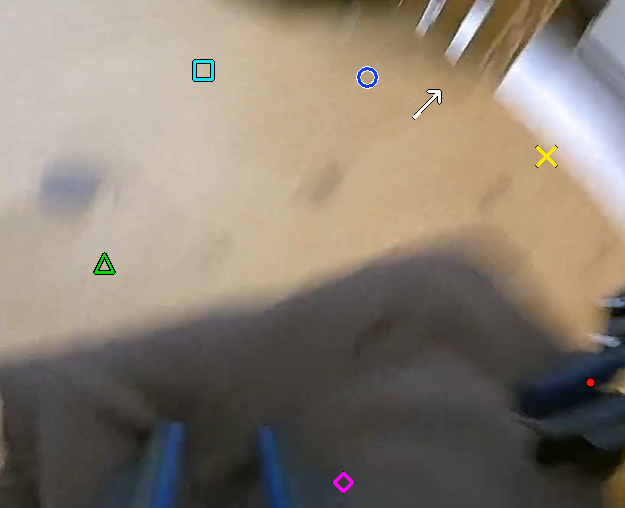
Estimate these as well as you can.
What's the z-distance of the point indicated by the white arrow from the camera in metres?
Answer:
~0.437 meters
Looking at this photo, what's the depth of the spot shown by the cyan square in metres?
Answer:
~0.301 meters
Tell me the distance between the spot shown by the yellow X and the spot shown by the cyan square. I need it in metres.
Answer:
~0.376 meters
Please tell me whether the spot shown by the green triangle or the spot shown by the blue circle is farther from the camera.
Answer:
the spot shown by the blue circle
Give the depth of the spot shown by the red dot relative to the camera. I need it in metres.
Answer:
~0.225 meters
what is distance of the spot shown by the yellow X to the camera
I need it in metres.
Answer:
~0.476 meters
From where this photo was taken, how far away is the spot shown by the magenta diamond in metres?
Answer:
~0.169 meters
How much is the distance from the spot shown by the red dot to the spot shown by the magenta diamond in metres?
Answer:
~0.156 meters
